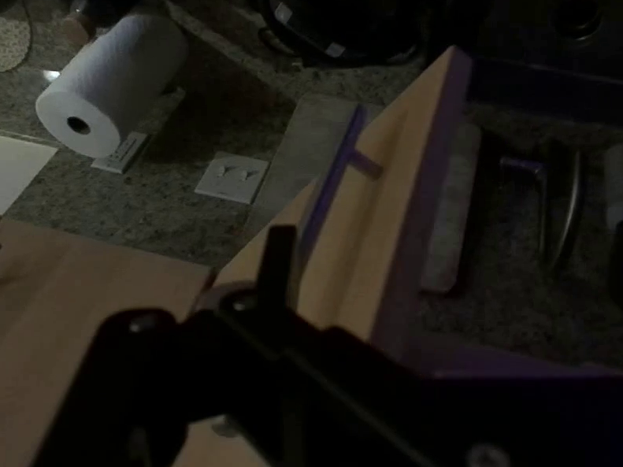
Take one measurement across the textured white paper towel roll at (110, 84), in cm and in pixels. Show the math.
Physical span ≈ 31.9 cm
Endpoints: (60, 141), (169, 19)
Apparent span = √((169 − 60)² + (141 − 19)²) = 164 px
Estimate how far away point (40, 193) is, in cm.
110.5
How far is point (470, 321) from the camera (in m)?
0.96
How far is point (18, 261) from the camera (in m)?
0.65
